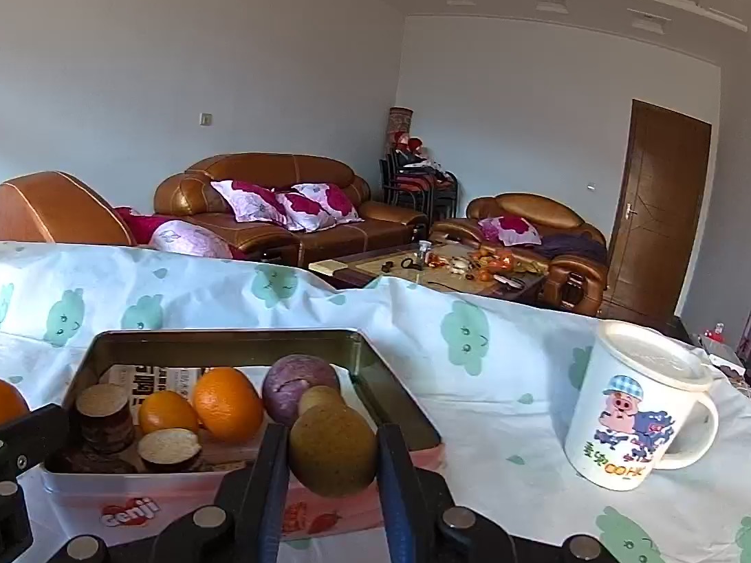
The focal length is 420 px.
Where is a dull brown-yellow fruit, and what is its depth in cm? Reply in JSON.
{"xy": [333, 445], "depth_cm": 10.8}
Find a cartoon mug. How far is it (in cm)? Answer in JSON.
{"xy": [646, 386], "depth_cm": 20.0}
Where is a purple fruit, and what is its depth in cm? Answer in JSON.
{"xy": [295, 374], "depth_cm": 25.3}
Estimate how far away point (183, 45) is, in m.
2.262
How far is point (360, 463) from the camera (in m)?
0.108
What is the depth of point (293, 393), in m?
0.248
